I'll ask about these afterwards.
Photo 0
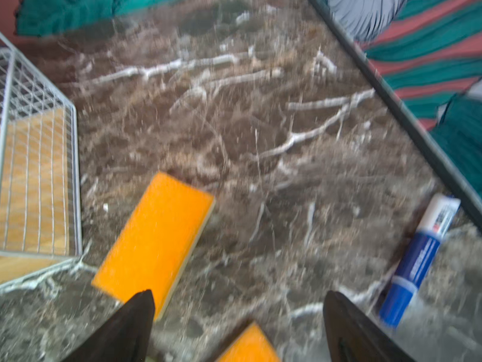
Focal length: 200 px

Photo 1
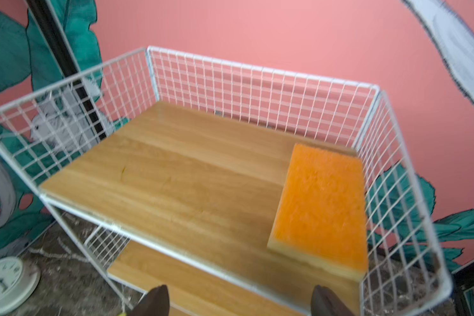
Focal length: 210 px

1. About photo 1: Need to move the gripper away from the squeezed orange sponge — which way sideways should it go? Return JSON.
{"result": "left"}
